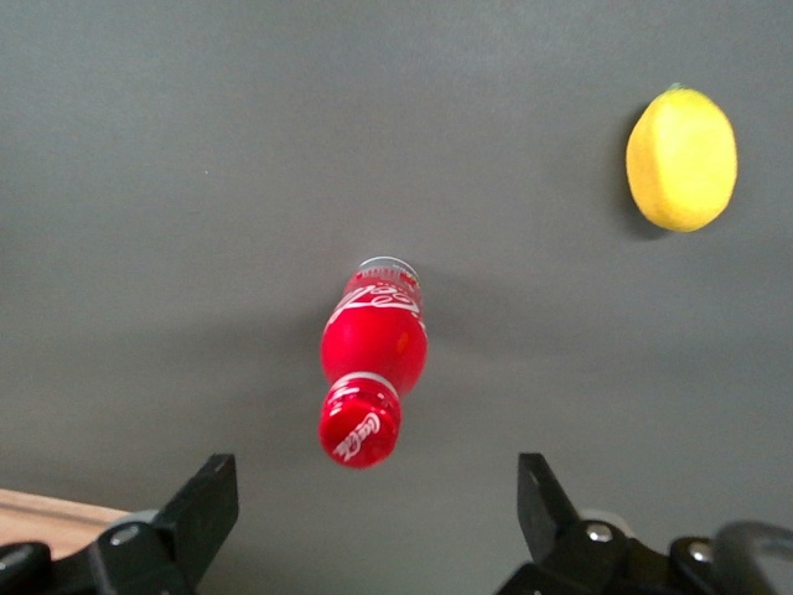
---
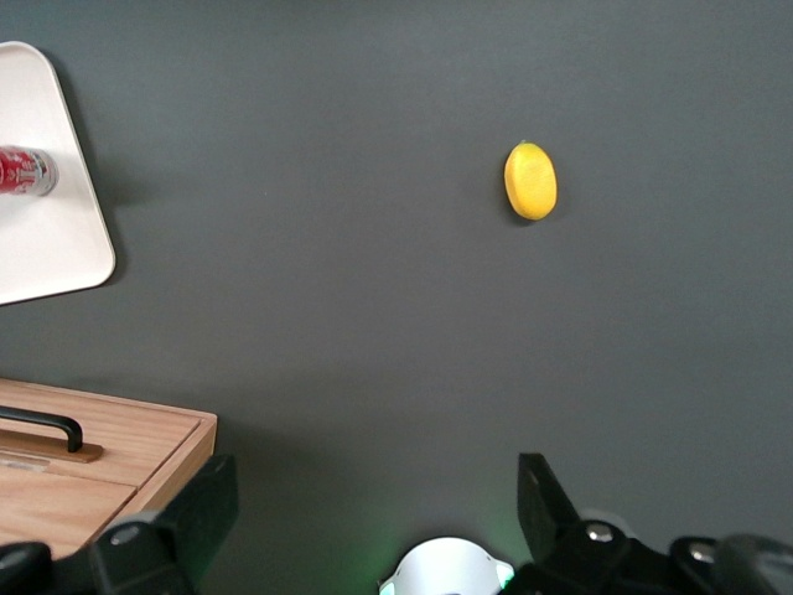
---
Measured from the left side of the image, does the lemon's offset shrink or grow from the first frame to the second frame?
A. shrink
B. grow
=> A
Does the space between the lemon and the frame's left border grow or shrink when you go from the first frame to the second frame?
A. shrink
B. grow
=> A
